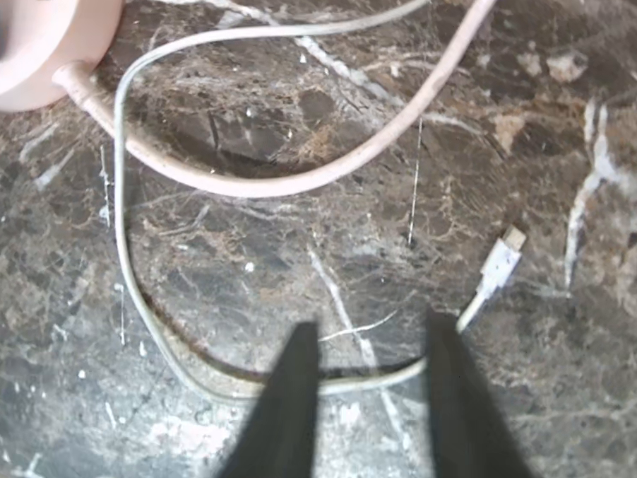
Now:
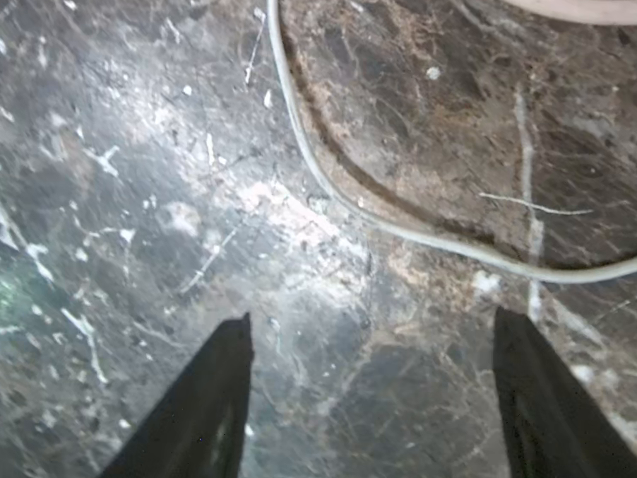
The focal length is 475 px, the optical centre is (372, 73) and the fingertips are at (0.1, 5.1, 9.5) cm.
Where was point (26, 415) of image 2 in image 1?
out of view
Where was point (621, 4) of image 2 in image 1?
[345, 159]
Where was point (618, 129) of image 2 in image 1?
[384, 241]
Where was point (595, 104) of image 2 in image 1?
[362, 232]
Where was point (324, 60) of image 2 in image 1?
[173, 297]
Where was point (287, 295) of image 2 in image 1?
out of view
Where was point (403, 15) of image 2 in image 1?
[215, 236]
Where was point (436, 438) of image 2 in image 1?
out of view
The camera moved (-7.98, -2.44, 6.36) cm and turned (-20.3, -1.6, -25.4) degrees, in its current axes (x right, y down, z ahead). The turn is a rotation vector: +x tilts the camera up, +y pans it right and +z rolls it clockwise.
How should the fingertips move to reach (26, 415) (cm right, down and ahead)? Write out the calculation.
Same point in image 1: out of view, so can't triangulate
Depth ~ 19.1 cm
Right of the camera ~ -14.0 cm
Down from the camera ~ 12.9 cm
Offset = (right, down, depth) - fingertips = (-14.0, 12.9, 19.1) - (0.1, 5.1, 9.5) = (-14.1, 7.8, 9.6) cm
Between the fingers? no
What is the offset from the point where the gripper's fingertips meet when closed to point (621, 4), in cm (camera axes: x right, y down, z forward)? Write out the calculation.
Same point in image 1: (345, 159)
Lens distortion: small
Corrected for the turn = (345, 159) rotated by (20.3, 1.6, 25.4) degrees = (361, -23)
Parallax in x = 361 - 621 = -260 px
Pixels from centre = 361 - 372 = -11 px
Depth = (focal length * move right - pixels from centre * move ahead) / parallax = (475 * (-7.98) - (-11) * 6.36) / (-260) = (-3790.5 - (-69.96)) / (-260) = -3720.54 / (-260) = 14.3 cm
Right of the camera ~ 7.5 cm
Down from the camera ~ -1.9 cm
Offset = (right, down, depth) - fingertips = (7.5, -1.9, 14.3) - (0.1, 5.1, 9.5) = (7.4, -7.0, 4.8) cm
Between the fingers? no
